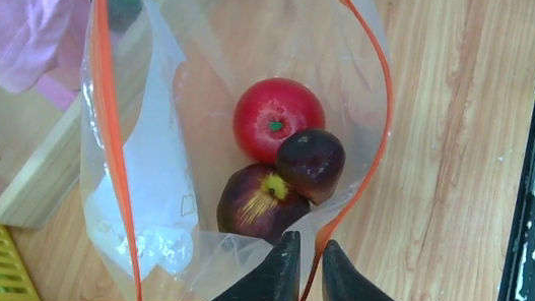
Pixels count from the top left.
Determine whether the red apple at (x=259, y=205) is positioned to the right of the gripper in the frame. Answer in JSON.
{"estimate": false}
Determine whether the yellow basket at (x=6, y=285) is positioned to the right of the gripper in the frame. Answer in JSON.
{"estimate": false}
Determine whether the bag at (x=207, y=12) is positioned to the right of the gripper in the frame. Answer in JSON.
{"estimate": false}
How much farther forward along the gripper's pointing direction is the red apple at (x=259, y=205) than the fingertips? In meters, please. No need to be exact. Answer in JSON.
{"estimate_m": 0.10}
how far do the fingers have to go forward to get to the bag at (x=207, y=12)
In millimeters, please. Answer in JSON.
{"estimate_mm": 351}
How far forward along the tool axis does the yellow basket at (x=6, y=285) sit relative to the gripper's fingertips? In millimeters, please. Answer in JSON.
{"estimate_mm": 78}
